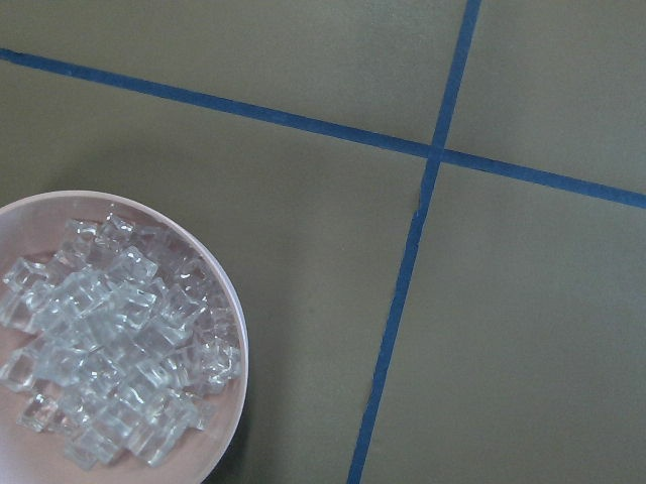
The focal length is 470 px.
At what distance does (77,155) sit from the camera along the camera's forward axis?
0.366m

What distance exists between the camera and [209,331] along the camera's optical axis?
0.315m

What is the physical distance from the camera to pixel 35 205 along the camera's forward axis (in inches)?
10.87

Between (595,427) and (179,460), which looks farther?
(595,427)

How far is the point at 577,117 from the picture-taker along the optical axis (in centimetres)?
34.6

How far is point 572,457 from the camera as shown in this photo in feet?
1.173

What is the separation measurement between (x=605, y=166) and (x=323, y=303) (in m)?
0.234

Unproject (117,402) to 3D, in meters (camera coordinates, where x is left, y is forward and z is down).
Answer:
(0.139, 0.313, 0.109)

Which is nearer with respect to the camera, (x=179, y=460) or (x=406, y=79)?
(x=179, y=460)

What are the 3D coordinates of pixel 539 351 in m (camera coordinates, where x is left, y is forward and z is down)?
(-0.164, 0.355, 0.085)

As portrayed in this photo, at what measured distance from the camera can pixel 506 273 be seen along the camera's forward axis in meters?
0.354

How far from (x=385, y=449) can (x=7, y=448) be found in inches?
10.61

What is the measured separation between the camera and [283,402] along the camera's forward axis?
366 millimetres

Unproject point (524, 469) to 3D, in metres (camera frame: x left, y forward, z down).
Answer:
(-0.155, 0.360, 0.177)

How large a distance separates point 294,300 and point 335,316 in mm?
34

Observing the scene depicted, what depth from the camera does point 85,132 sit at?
36.5 centimetres

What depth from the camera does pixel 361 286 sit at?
0.360 meters

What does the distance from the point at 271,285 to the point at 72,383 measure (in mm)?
150

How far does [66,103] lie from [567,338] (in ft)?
1.403

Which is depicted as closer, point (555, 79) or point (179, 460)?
point (179, 460)

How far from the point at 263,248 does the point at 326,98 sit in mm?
125
